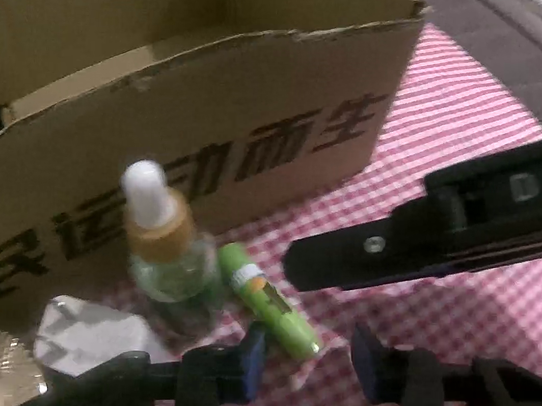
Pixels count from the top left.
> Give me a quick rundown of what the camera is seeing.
Several small items, including a clear bottle with a white dropper top and a slim green tube, sit on a red and white checked cloth. An open cardboard box with dark printed characters stands behind them. Black gripper parts come in from the right and bottom of the view.
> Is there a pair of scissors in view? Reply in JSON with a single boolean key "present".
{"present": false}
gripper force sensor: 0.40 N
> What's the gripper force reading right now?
The gripper force sensor reads 0.40 N.
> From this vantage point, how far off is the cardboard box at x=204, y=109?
About 11.7cm.
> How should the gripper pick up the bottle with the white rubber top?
Gently, by the glass body, kept upright
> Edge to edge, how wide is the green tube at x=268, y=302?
It's about 1.5cm across.
